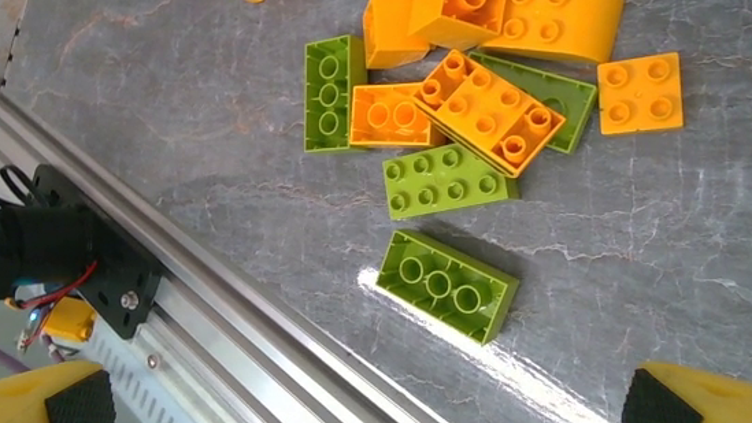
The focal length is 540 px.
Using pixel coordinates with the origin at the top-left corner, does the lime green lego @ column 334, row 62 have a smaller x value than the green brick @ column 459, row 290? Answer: yes
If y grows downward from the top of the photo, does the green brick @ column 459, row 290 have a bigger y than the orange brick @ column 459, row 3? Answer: yes
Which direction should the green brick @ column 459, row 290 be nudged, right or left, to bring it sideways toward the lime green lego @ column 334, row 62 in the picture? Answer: left
